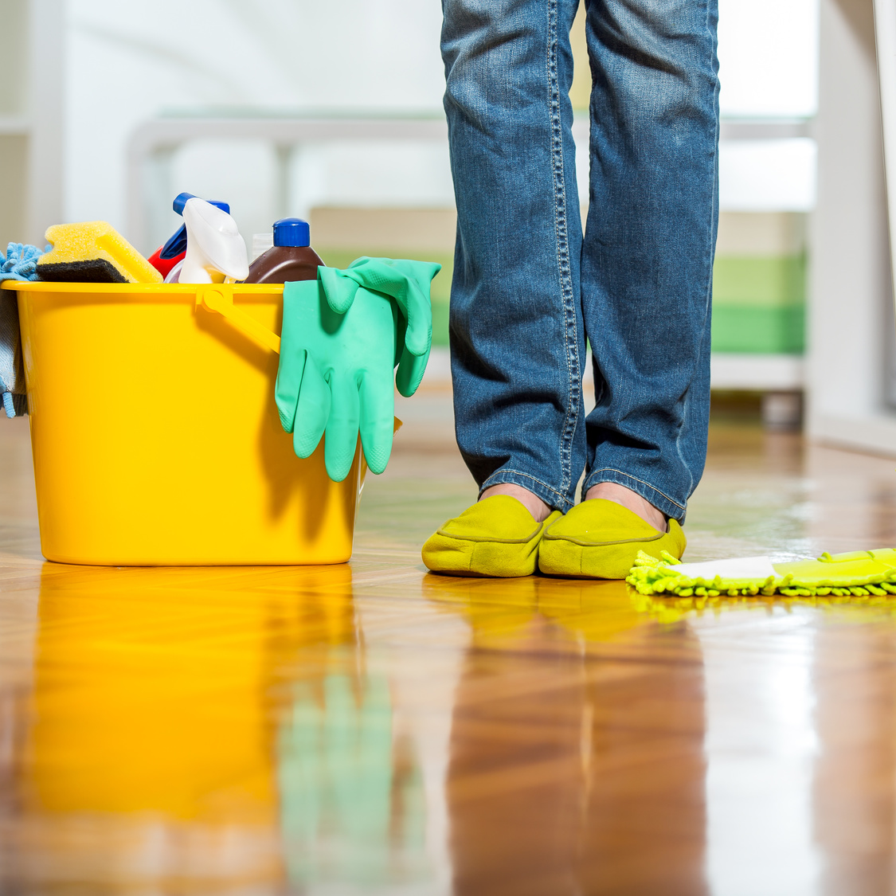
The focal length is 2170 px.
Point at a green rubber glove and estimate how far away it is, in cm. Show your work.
Pixel: (336, 376)
Endpoints: (322, 268), (342, 480)
Size in the image = √((342 − 322)² + (480 − 268)²) = 213 px
True size ≈ 14.5 cm
Distance = focal length × true size / size in the image = 2170 × 14.5 / 213 = 147.7 cm
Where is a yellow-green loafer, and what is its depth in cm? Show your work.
Pixel: (602, 541)
Endpoints: (539, 548), (683, 533)
Size in the image = √((683 − 539)² + (548 − 533)²) = 145 px
True size ≈ 9.9 cm
Distance = focal length × true size / size in the image = 2170 × 9.9 / 145 = 148.2 cm
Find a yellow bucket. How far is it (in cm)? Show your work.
Pixel: (170, 431)
Endpoints: (11, 285), (339, 562)
Size in the image = √((339 − 11)² + (562 − 285)²) = 429 px
True size ≈ 29.9 cm
Distance = focal length × true size / size in the image = 2170 × 29.9 / 429 = 151.2 cm
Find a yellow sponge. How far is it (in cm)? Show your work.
Pixel: (93, 256)
Endpoints: (46, 252), (160, 273)
Size in the image = √((160 − 46)² + (273 − 252)²) = 116 px
True size ≈ 8.1 cm
Distance = focal length × true size / size in the image = 2170 × 8.1 / 116 = 151.5 cm
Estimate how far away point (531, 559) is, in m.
1.496
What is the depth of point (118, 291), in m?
1.497
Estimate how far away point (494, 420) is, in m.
1.539
